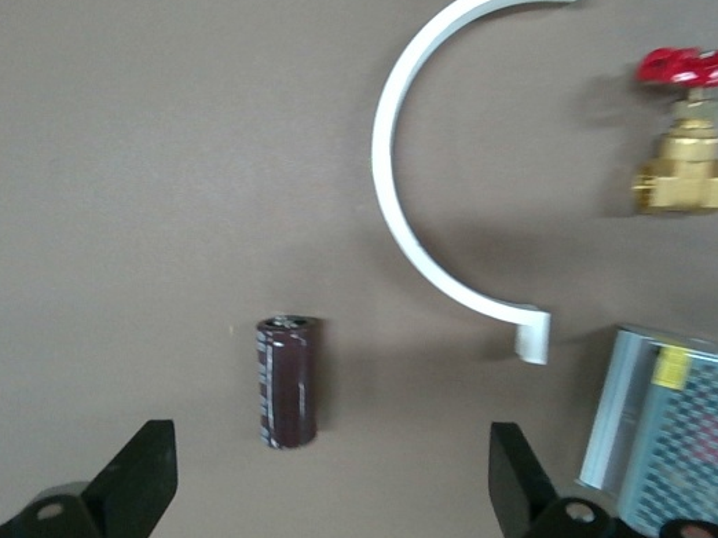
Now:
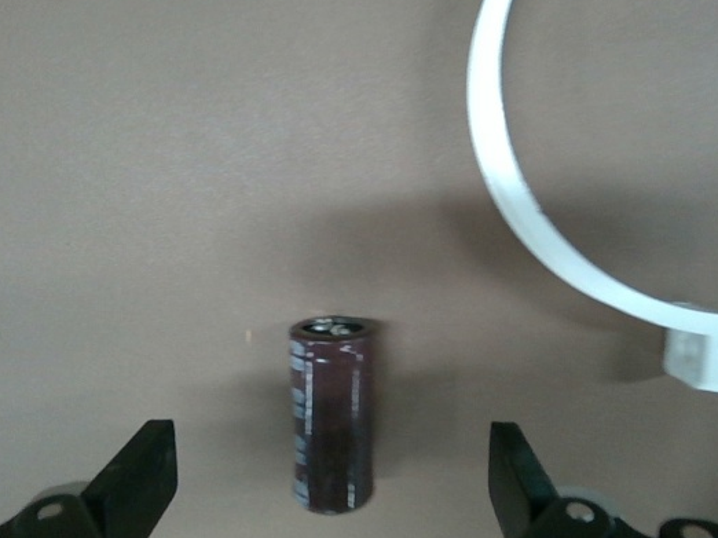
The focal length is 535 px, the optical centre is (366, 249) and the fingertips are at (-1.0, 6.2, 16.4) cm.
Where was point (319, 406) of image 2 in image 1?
[276, 375]
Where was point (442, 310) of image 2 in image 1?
[363, 311]
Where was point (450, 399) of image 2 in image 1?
[369, 371]
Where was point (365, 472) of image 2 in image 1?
[310, 420]
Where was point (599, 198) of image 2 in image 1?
[468, 233]
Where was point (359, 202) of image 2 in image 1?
[306, 237]
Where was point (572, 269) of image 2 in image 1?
[447, 284]
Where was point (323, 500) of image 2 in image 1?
[280, 439]
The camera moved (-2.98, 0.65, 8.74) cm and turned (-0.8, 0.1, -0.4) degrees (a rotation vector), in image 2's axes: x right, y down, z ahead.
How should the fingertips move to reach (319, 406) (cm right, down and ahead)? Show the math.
Same point in image 1: (276, 375)
Lens distortion: small
With the camera's turn undone = (276, 375) rotated by (0.8, -0.1, 0.4) degrees = (274, 367)
Shift in x = 274 − 319 = -45 px
Pixels from centre = 274 − 366 = -92 px
Depth = (focal length × move right − pixels from centre × move ahead) / shift = (535 × (-2.98) − (-92) × 8.74) / (-45) = (-1594.3 − (-804.08)) / (-45) = -790.22 / (-45) = 17.6 cm
Right of the camera = (x − centre x) × depth / focal length = (319 − 366) × 17.6 / 535 = -1.5 cm
Down from the camera = (y − centre y) × depth / focal length = (406 − 249) × 17.6 / 535 = 5.2 cm
Offset = (right, down, depth) − fingertips = (-1.5, 5.2, 17.6) − (-1.0, 6.2, 16.4) = (-0.5, -1.0, 1.2) cm
Between the fingers? maybe
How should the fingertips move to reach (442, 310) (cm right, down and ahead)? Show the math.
Same point in image 1: (363, 311)
Lens distortion: small
With the camera's turn undone = (363, 311) rotated by (0.8, -0.1, 0.4) degrees = (362, 303)
Shift in x = 362 − 442 = -80 px
Pixels from centre = 362 − 366 = -4 px
Depth = (focal length × move right − pixels from centre × move ahead) / shift = (535 × (-2.98) − (-4) × 8.74) / (-80) = (-1594.3 − (-34.96)) / (-80) = -1559.34 / (-80) = 19.5 cm
Right of the camera = (x − centre x) × depth / focal length = (442 − 366) × 19.5 / 535 = 2.8 cm
Down from the camera = (y − centre y) × depth / focal length = (310 − 249) × 19.5 / 535 = 2.2 cm
Offset = (right, down, depth) − fingertips = (2.8, 2.2, 19.5) − (-1.0, 6.2, 16.4) = (3.8, -4.0, 3.1) cm
Between the fingers? no
